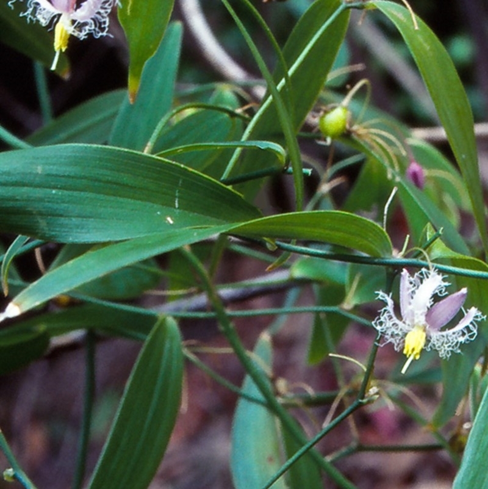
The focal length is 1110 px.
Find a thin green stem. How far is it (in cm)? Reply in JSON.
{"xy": [230, 312], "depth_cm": 26.1}
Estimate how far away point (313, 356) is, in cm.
29.9
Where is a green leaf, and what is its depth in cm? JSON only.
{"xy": [322, 230], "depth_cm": 18.2}
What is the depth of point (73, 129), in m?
0.278
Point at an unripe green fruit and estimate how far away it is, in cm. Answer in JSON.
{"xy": [334, 122], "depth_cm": 22.7}
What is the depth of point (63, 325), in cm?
26.3
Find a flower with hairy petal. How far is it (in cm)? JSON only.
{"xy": [426, 317], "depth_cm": 19.5}
